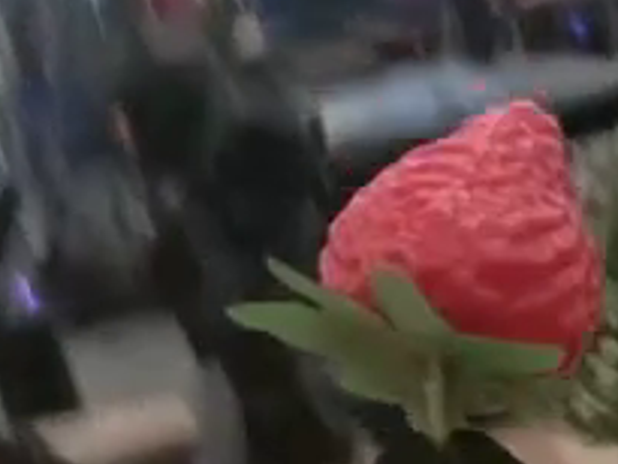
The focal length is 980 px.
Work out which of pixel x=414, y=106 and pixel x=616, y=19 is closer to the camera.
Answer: Pixel x=414, y=106.
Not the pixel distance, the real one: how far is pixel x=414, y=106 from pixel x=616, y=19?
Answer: 4245 mm.
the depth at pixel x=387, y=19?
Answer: 1063 mm.
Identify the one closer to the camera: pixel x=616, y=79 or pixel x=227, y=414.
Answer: Pixel x=227, y=414.
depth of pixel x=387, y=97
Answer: 1228 mm.
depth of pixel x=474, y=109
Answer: 1087 mm.
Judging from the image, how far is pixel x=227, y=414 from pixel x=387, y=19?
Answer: 526 mm.
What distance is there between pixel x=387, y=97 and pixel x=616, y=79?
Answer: 277 mm.
